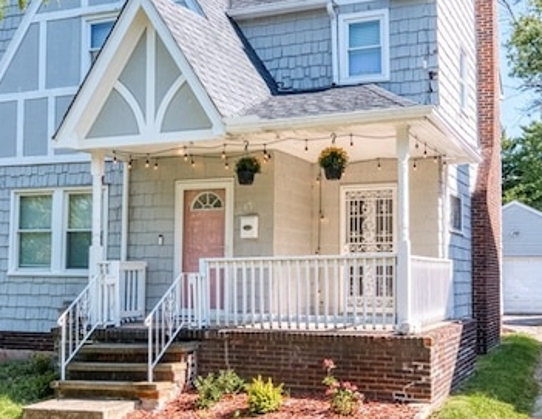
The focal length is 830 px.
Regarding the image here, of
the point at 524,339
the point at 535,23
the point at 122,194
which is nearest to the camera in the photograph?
the point at 122,194

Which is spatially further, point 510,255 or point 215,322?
point 510,255

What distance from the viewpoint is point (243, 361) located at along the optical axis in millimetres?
10778

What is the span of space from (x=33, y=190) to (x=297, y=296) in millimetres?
5984

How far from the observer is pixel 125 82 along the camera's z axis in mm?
11370

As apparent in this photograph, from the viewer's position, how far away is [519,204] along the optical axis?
3155 centimetres

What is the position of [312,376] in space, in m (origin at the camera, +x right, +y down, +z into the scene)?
(0.51, 2.07, 10.41)

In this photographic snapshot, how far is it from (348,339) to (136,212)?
4.80m

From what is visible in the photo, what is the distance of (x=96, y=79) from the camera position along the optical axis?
11.3 metres

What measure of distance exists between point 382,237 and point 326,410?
4.47m

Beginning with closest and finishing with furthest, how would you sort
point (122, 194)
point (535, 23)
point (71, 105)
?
point (71, 105) < point (122, 194) < point (535, 23)

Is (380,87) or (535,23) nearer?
(380,87)

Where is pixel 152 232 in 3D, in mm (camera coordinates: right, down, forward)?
(-1947, 377, 13448)

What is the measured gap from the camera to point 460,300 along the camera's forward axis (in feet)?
48.4

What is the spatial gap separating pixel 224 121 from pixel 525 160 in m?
29.6

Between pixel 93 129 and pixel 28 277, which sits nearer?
pixel 93 129

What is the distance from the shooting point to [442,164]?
13.2 metres

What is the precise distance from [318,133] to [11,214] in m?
6.19

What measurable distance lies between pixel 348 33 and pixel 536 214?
20.1 m

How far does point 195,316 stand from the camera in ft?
38.4

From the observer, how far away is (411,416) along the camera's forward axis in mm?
9246

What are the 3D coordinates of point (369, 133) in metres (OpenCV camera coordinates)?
(1.38, -1.06, 11.59)

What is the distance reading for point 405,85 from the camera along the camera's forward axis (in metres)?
13.1
